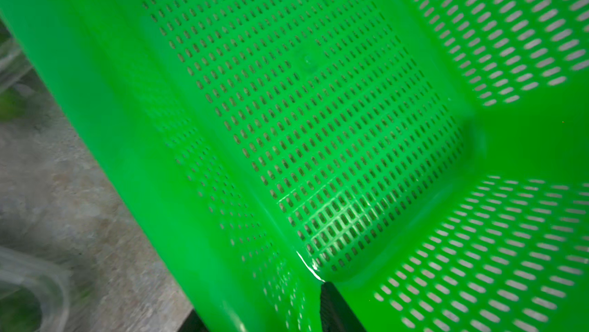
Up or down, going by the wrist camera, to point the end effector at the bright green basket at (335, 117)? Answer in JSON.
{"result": "up"}
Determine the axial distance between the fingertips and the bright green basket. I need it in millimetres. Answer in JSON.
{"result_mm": 114}
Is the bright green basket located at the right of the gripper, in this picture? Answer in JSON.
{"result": true}
